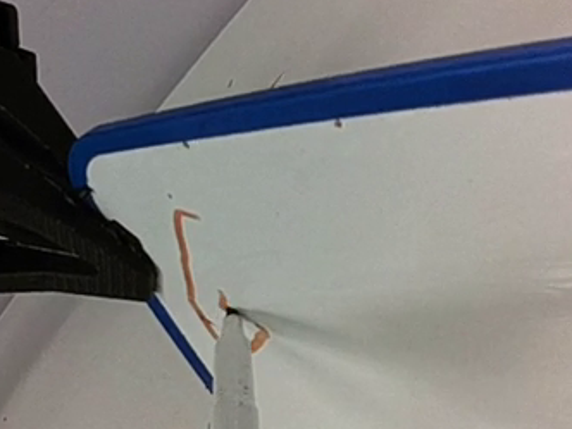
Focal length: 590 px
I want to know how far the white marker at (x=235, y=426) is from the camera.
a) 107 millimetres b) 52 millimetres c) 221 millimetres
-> a
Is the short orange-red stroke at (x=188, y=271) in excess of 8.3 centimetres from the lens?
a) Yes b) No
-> a
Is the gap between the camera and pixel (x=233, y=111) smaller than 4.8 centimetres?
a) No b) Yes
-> a
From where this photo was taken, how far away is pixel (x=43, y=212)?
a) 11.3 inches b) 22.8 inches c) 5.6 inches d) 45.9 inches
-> c
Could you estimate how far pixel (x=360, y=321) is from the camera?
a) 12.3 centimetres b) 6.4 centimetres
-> a
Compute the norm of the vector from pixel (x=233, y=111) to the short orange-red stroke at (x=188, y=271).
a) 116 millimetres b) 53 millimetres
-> b
